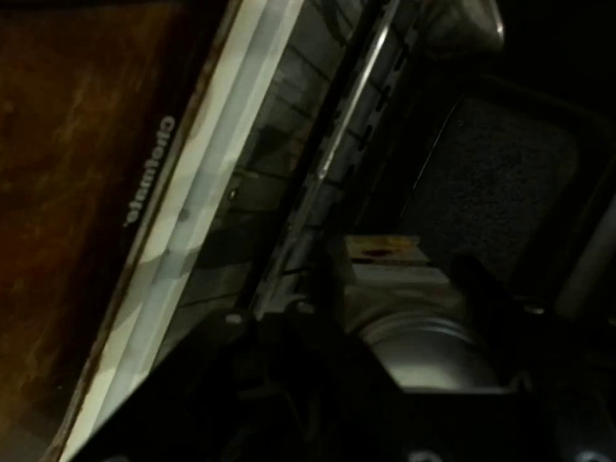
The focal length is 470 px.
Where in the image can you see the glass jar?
(403,296)

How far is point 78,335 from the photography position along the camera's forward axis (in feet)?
0.679

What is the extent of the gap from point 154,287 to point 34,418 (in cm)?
8.2

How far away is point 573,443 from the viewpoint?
7.2 centimetres

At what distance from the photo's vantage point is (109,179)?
7.12 inches

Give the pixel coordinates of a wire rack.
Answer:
(340, 129)

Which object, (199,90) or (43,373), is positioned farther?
(43,373)

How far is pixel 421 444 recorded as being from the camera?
7.2 centimetres

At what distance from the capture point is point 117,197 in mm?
189

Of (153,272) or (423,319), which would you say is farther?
(153,272)

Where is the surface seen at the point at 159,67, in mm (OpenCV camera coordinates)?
(-56, -61, 177)

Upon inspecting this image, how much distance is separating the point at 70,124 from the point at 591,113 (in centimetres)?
32.4

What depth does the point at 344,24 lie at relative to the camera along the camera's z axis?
23.7 centimetres

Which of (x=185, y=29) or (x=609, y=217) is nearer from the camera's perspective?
(x=185, y=29)

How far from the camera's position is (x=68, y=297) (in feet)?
0.626

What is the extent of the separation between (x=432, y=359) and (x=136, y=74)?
0.138 meters

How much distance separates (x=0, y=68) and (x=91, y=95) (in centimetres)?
3.1

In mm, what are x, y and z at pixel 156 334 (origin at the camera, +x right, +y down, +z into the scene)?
(-65, 45, 203)

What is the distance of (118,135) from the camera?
0.175m
